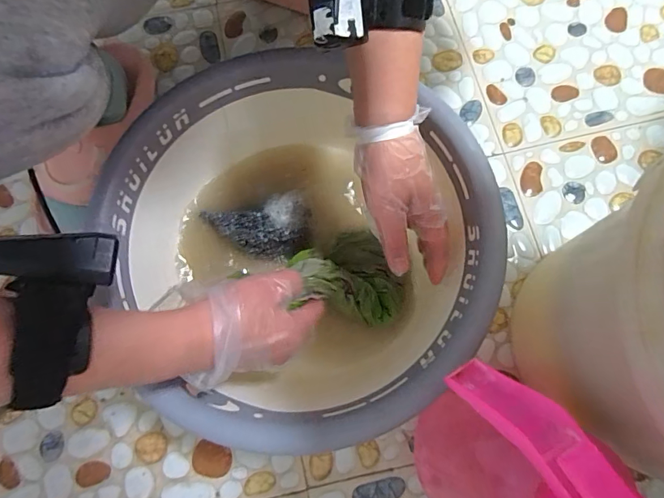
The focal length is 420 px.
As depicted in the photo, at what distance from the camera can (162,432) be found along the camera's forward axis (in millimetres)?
426

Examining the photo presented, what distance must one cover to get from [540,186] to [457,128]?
6.80 inches

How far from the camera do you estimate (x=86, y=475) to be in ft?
1.367

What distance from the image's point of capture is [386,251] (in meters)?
0.326

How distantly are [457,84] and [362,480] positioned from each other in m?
0.460

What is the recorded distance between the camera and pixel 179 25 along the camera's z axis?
55.2 centimetres

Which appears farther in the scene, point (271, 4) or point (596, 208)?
point (271, 4)

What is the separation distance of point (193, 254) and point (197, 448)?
0.195 m

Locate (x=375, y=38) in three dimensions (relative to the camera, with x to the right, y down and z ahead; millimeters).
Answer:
(29, -139, 278)

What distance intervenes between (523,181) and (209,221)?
0.360 m

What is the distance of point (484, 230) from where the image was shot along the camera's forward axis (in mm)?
355

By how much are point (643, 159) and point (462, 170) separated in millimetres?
265

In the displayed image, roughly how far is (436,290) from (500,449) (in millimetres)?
192

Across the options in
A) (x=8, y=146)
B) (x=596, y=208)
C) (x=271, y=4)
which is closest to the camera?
(x=8, y=146)

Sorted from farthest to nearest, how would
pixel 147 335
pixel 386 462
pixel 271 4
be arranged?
pixel 271 4
pixel 386 462
pixel 147 335

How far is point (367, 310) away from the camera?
424 mm

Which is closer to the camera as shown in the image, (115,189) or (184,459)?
(115,189)

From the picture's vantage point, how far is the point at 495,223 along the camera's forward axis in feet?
1.153

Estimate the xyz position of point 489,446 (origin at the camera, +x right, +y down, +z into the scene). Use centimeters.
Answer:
(10.3, 12.9, 27.6)

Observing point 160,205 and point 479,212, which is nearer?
point 479,212

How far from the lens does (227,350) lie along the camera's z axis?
0.282 metres

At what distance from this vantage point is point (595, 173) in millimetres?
482

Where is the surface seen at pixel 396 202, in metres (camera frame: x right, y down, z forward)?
(0.047, -0.034, 0.307)
